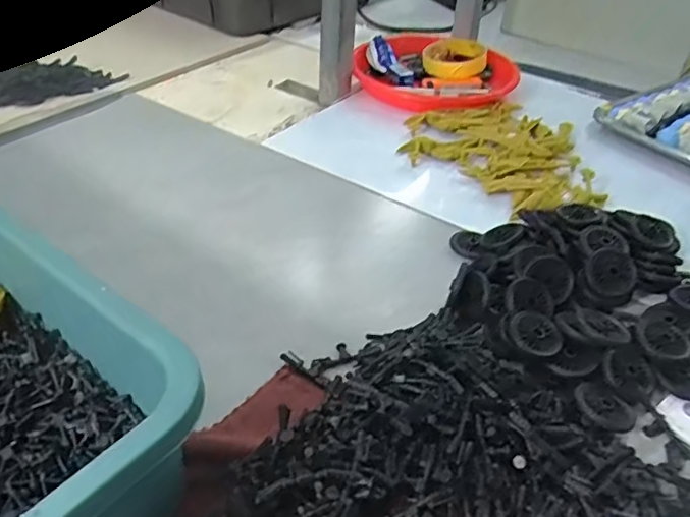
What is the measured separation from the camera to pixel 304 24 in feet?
3.348

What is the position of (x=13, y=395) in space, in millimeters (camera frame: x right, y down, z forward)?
(-189, 78, 337)

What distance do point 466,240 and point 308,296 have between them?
6.05 inches

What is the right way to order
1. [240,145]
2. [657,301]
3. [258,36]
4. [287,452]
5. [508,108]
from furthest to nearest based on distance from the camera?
1. [258,36]
2. [508,108]
3. [240,145]
4. [657,301]
5. [287,452]

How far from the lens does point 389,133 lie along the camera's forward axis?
2.278 feet

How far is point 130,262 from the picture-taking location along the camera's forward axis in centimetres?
50.2

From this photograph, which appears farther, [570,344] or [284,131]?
[284,131]

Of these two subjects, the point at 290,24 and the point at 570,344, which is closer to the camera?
the point at 570,344

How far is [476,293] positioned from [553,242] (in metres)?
0.090

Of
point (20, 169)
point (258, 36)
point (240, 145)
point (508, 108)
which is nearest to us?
point (20, 169)

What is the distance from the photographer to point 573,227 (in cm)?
49.7

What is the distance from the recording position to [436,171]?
0.625 m

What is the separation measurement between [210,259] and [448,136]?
329mm

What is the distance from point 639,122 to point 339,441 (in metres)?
0.597

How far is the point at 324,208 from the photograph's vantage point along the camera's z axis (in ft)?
1.814

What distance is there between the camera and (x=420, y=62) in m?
0.857

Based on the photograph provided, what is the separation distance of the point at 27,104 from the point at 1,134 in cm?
7.6

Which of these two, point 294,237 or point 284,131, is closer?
point 294,237

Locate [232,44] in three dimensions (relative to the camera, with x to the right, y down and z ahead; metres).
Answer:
(-0.177, -0.338, 0.930)

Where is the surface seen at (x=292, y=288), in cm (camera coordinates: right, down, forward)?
(-4.3, 2.4, 47.4)

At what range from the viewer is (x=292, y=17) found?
0.964m

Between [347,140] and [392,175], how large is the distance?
0.321 feet

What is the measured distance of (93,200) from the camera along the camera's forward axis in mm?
558
